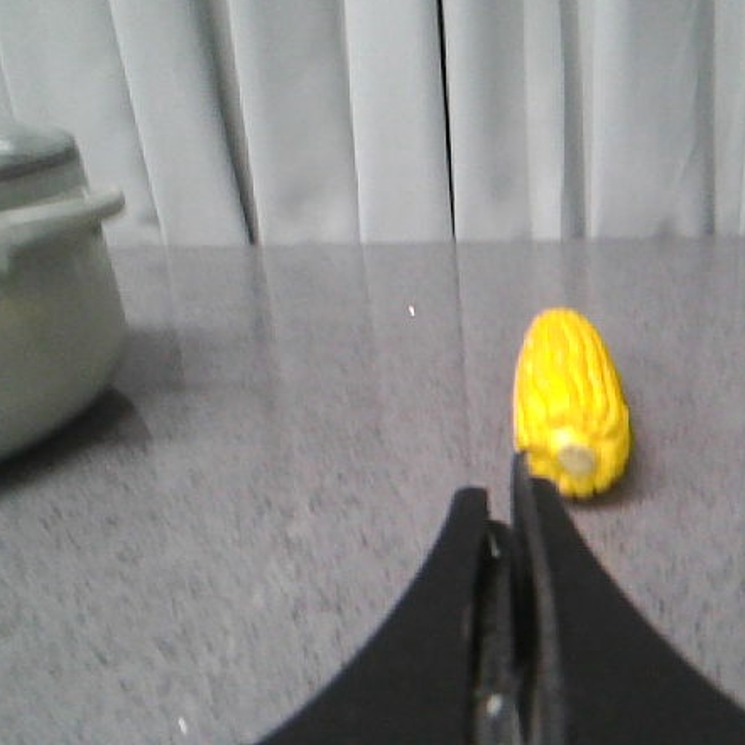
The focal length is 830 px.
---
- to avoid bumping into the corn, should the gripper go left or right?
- left
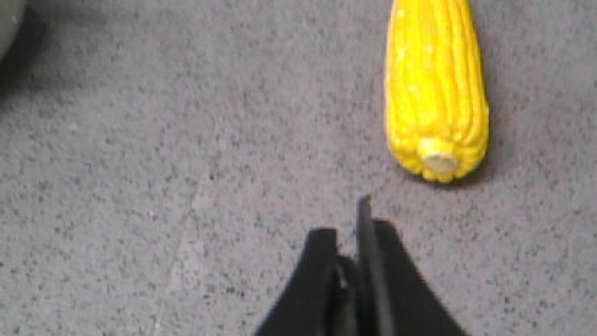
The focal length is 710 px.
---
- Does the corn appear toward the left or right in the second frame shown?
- right
